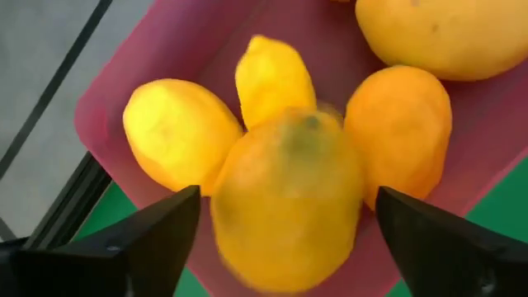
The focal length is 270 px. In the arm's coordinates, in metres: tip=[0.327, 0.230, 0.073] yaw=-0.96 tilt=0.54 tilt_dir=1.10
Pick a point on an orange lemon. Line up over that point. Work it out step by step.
Orange lemon: pixel (289, 198)
Going straight down, the gripper lands at: (291, 197)
Offset right in the picture ~ 0.001 m
Offset up in the picture ~ 0.001 m
Picture right, in the arm's axes = (cos(yaw), sin(yaw)) = (cos(-0.96), sin(-0.96)) = (0.574, -0.819)
Picture up, in the arm's axes = (-sin(yaw), cos(yaw)) = (0.819, 0.574)
Move = offset right * picture right + offset up * picture up = 0.001 * (0.574, -0.819) + 0.001 * (0.819, 0.574) = (0.001, 0.000) m
Target = tip + move = (0.327, 0.230) + (0.001, 0.000) = (0.328, 0.230) m
Length of the move = sqrt(0.001**2 + 0.000**2) = 0.001 m
Lined up before the move (within 0.02 m)? 0.001 < 0.02, so yes
